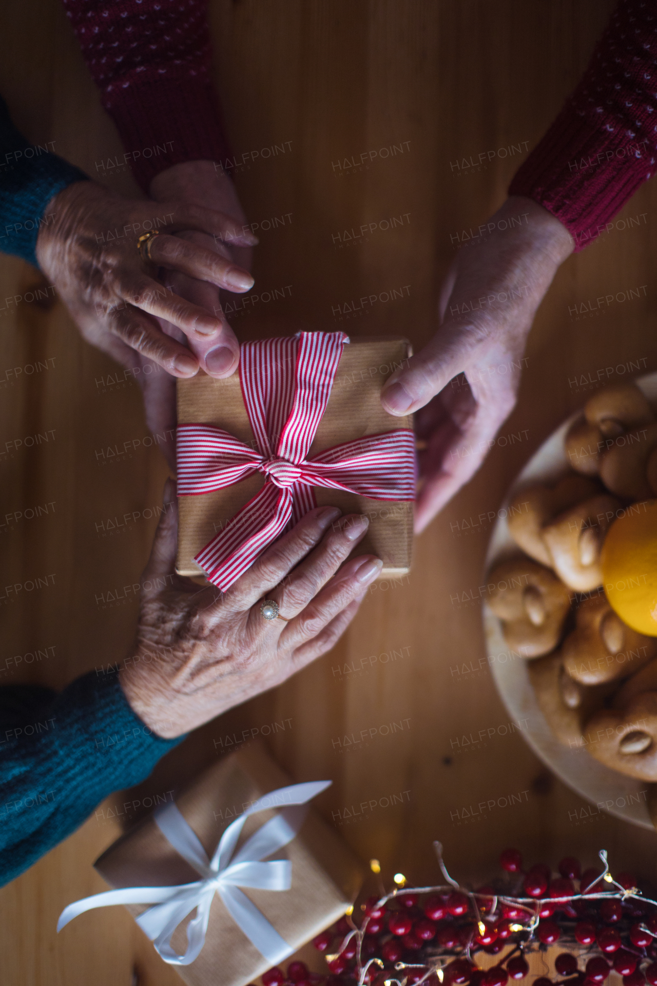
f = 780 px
- the baked pastry seen at (x=528, y=605) breadth: 65 mm
- approx. length of the white satin ribbon seen at (x=217, y=877): 191 mm
- the striped ribbon bow seen at (x=286, y=451) width across: 149 mm
- object width the wrapped gift box seen at (x=332, y=430): 137 mm
